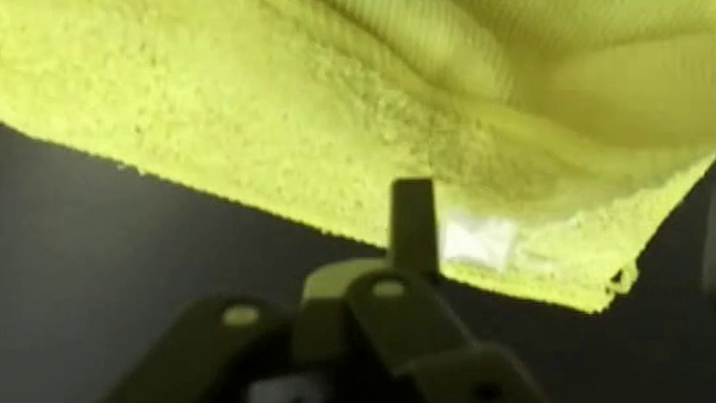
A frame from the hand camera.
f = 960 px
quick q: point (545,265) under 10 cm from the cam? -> no
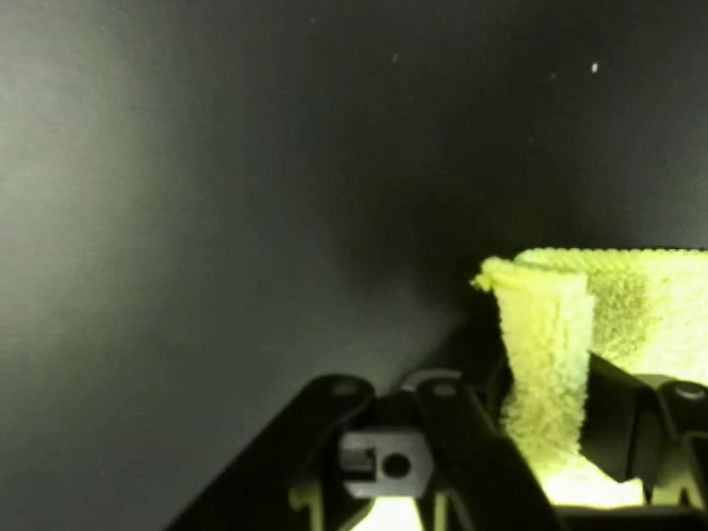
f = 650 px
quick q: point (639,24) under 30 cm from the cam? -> yes
